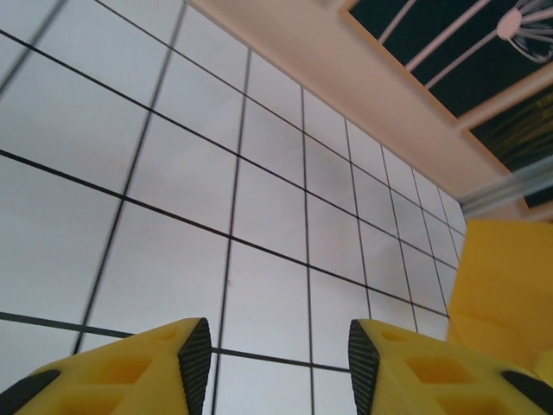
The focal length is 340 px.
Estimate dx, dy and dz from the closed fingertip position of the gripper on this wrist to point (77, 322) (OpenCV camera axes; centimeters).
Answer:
(-12.5, 3.7, 11.9)

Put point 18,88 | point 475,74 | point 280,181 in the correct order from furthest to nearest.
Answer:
point 475,74, point 280,181, point 18,88

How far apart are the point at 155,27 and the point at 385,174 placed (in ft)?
1.37

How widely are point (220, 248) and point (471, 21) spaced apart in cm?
47.9

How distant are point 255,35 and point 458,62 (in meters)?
0.32

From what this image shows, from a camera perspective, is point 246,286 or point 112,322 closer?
point 112,322

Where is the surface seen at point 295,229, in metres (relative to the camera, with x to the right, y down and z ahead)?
(0.022, 0.022, 0.382)

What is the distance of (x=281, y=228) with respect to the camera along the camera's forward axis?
1.206ft

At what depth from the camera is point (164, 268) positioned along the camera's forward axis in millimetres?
264

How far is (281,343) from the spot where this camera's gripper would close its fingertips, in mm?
228

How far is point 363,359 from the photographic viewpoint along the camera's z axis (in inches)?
3.19

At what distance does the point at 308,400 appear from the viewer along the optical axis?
0.980 ft

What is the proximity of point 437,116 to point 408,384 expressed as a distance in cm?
65.6

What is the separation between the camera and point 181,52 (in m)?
0.38

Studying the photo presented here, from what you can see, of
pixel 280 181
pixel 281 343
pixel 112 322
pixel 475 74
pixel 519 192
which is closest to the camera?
pixel 112 322

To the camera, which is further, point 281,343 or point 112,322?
point 281,343

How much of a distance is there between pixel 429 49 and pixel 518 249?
0.36 m

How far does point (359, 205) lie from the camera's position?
49.2cm

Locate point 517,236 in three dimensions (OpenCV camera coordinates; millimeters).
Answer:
(218, 24, 305)

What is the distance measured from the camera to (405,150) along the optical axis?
26.86 inches

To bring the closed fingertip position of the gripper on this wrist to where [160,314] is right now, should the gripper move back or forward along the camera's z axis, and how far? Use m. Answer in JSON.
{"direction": "forward", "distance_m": 0.154}

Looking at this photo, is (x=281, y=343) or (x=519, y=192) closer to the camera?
(x=281, y=343)

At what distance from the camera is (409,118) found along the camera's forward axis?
62.2cm

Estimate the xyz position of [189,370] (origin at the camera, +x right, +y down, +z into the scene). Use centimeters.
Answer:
(-1.9, 3.6, 7.6)

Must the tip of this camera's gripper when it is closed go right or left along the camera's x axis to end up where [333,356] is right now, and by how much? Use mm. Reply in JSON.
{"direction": "right", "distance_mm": 56}

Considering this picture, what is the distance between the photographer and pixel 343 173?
50.2cm

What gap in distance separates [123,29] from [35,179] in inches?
7.63
